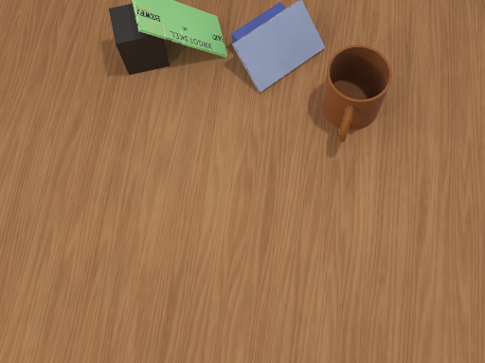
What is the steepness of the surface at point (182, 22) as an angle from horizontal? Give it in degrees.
45

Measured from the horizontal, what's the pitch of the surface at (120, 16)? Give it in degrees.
0

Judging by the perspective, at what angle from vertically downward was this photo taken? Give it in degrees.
19

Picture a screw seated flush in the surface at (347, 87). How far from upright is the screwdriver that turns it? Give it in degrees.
0

